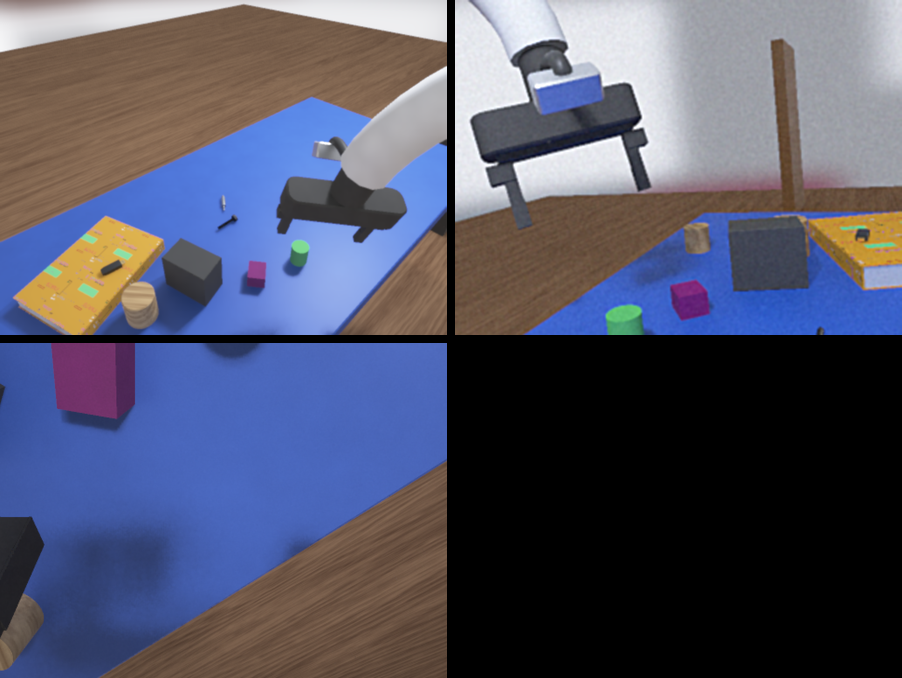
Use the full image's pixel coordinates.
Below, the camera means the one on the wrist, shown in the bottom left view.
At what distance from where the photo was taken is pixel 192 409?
0.217 m

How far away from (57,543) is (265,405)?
0.518 ft

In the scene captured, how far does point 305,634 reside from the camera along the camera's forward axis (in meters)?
1.211

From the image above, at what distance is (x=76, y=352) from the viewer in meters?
0.190

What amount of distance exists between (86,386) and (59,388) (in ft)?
0.043

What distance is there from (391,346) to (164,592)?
0.623ft

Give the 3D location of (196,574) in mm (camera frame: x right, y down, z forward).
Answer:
(-17, 39, 269)

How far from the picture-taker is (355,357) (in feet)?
0.626

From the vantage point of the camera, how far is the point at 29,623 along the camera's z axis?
11.77 inches

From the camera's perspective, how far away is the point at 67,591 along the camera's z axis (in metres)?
0.298

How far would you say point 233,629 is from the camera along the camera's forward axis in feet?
4.115

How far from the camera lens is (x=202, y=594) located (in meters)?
0.277

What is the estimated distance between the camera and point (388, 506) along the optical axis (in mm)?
974

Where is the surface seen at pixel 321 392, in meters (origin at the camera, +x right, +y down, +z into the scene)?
(0.045, -0.054, 0.201)

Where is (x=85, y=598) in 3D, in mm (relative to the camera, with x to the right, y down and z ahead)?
(-92, 58, 298)
